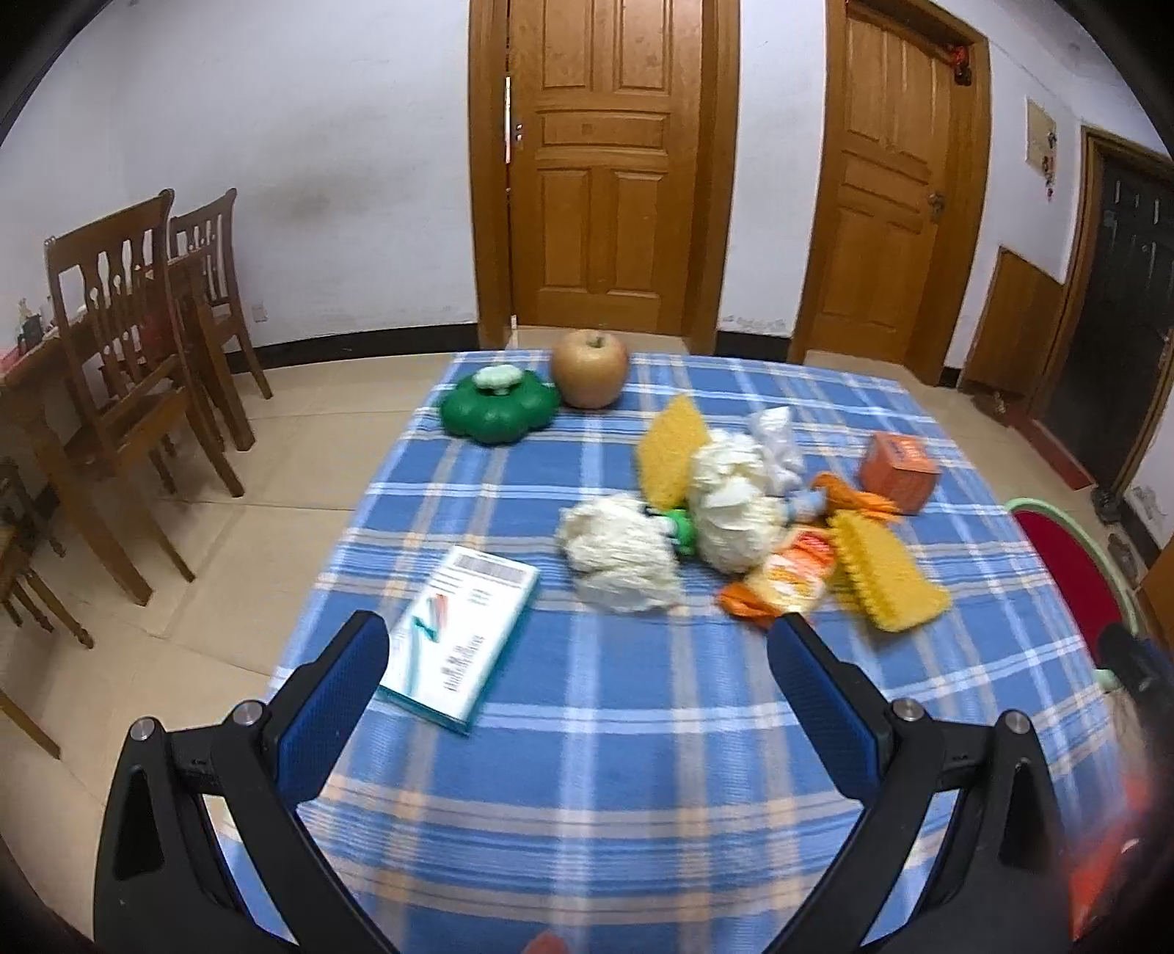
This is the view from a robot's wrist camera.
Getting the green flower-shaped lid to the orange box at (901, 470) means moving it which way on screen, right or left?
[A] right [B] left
A
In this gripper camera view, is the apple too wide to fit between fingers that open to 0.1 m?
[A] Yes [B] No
B
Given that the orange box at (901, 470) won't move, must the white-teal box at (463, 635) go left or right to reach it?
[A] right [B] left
A
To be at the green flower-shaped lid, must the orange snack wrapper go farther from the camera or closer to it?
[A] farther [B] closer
A
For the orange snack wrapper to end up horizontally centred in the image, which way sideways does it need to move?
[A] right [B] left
B
